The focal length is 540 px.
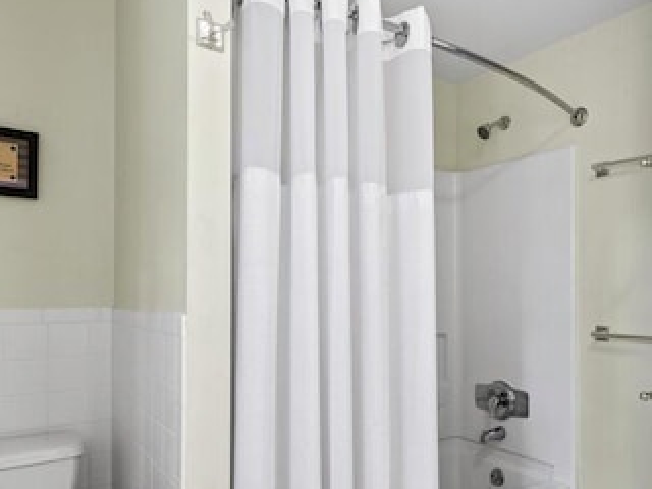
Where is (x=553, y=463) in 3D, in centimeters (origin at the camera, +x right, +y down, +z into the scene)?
(105, 101, 228)

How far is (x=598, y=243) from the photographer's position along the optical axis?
7.21ft

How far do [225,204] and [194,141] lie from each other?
153 mm

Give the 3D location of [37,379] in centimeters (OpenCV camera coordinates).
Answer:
(-91, 46, 195)

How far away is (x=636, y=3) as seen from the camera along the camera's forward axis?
2069mm

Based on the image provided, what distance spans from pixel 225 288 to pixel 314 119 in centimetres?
53

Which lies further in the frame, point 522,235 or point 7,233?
point 522,235

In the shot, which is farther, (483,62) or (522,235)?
(522,235)

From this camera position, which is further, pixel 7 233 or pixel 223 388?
pixel 7 233

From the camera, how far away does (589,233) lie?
224 cm

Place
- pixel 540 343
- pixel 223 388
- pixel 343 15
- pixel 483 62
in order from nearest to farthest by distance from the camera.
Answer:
1. pixel 223 388
2. pixel 343 15
3. pixel 483 62
4. pixel 540 343

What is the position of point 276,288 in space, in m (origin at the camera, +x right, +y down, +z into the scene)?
(-0.11, 0.11, 1.39)

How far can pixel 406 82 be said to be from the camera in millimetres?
1673

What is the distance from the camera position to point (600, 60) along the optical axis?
2.25 m

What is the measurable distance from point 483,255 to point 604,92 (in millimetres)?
987

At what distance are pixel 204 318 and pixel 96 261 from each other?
2.99 feet

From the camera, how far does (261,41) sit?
147 centimetres

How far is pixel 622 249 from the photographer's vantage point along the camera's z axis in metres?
2.09

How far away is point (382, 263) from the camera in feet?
5.04

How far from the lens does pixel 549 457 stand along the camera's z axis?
2.30 m

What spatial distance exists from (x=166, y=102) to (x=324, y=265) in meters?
0.58

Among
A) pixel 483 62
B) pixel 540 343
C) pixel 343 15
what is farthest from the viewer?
pixel 540 343

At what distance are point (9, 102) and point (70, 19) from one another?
0.36 m
